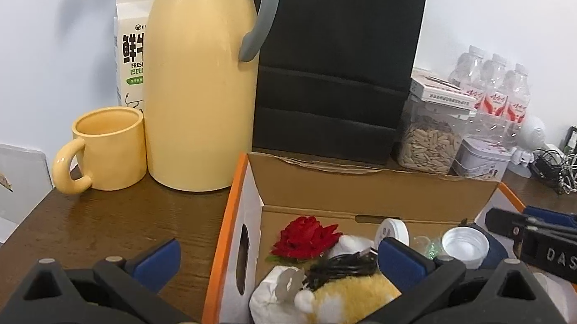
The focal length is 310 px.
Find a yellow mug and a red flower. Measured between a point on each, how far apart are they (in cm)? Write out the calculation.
Yellow mug: at (107, 146), depth ≈ 31.0 cm
Red flower: at (303, 239), depth ≈ 25.7 cm
Gap across the image ≈ 22.9 cm
Depth gap = 31.0 - 25.7 = 5.3 cm
Distance = sqrt(gap across the image^2 + depth gap^2) = sqrt(22.9^2 + 5.3^2) = 23.5 cm
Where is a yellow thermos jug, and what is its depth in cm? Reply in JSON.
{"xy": [206, 33], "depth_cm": 27.9}
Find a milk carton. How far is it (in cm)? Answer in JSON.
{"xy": [132, 5], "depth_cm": 34.6}
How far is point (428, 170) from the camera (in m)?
0.472
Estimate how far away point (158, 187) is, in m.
0.359
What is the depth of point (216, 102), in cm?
31.4
